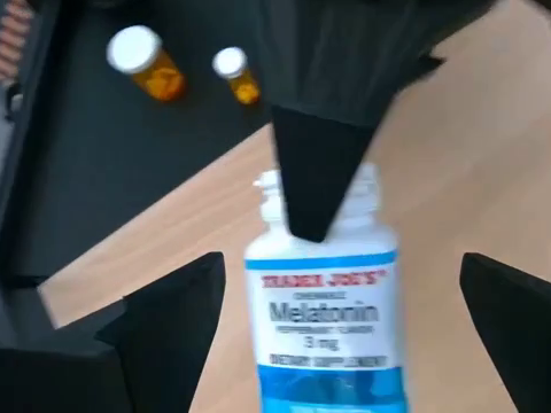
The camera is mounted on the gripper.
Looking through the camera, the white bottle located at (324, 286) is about 10 centimetres away.
